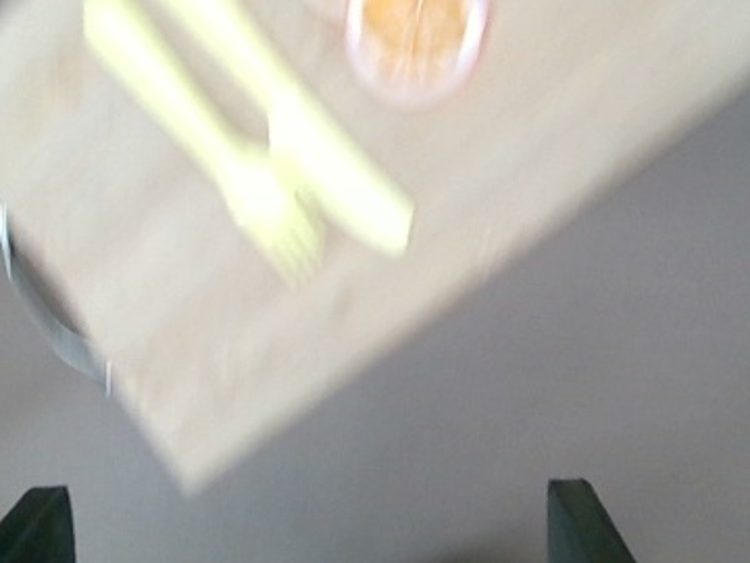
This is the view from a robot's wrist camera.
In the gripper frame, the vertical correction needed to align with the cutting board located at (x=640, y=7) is 117 mm up.
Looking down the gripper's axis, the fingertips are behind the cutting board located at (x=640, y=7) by 155 mm.
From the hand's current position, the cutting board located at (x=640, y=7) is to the right.
